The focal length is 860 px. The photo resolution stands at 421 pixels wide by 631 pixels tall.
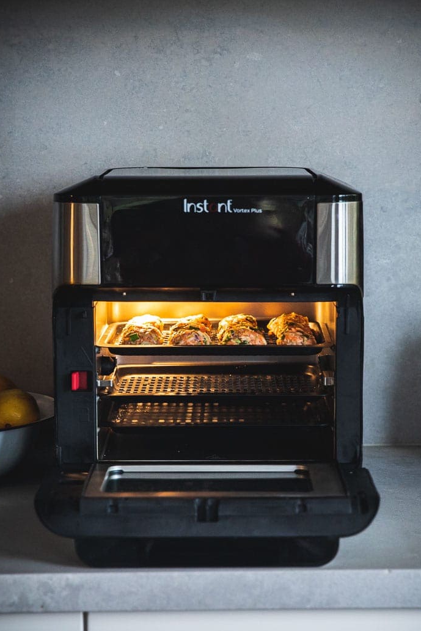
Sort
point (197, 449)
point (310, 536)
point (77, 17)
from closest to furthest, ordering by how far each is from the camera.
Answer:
point (310, 536) < point (197, 449) < point (77, 17)

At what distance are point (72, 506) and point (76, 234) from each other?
36 centimetres

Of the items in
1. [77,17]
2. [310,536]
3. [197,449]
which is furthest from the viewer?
[77,17]

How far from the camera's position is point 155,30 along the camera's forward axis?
1.48 meters

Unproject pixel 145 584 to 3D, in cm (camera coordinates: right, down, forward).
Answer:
(-8, 31, 99)

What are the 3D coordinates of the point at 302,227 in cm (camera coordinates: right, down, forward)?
(12, -12, 112)

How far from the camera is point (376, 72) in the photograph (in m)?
1.48

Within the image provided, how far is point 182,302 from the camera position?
3.75ft

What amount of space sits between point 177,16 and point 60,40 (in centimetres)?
21

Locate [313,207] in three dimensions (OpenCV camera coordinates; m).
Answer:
(0.14, -0.14, 1.12)

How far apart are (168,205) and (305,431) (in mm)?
380

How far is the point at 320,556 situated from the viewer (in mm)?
1002

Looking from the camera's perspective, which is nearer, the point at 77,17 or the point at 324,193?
the point at 324,193

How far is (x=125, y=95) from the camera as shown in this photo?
1.50 m

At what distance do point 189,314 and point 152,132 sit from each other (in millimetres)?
330

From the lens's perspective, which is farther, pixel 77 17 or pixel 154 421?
pixel 77 17

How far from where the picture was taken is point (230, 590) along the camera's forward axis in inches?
39.1

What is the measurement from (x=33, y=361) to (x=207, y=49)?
63 centimetres

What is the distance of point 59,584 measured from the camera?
994 millimetres

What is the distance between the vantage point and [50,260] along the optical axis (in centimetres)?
155

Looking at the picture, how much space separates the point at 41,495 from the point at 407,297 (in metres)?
0.78

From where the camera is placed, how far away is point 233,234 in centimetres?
113

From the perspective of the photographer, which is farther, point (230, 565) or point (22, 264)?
point (22, 264)
